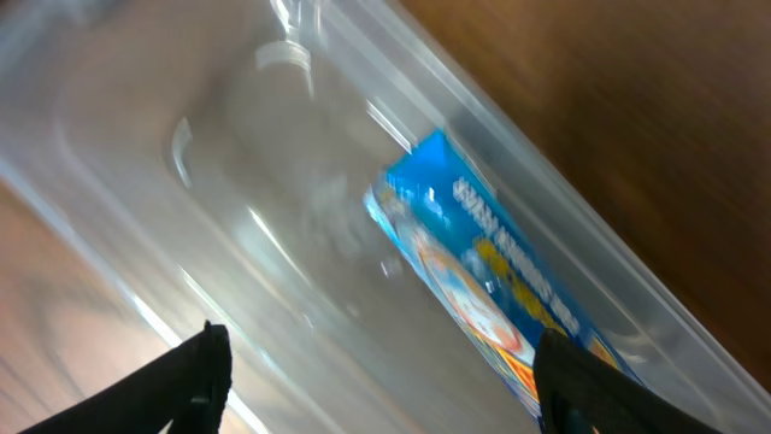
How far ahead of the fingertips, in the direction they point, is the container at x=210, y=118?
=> 15.9 centimeters more.
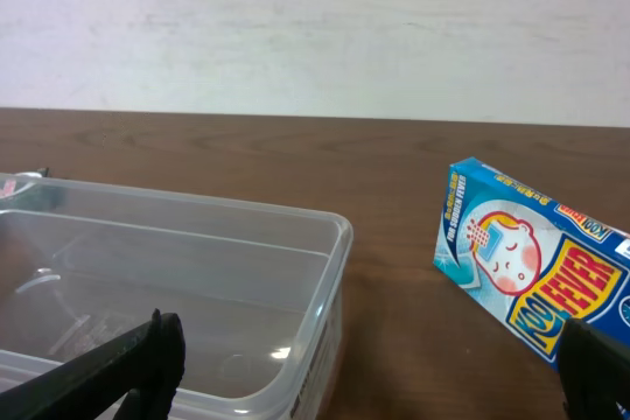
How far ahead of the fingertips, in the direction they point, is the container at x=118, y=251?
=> 19.7 centimeters more.
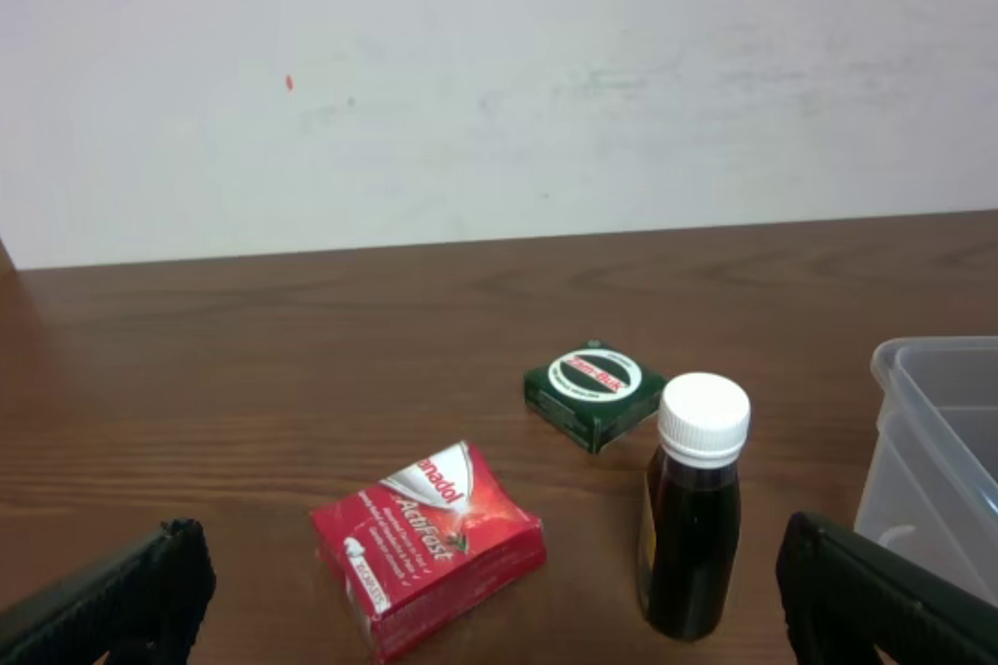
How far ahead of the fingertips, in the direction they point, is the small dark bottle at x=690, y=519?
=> 9.5 centimeters more.
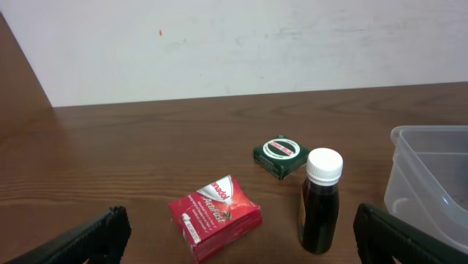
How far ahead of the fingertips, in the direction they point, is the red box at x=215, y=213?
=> 12.5 centimeters more.
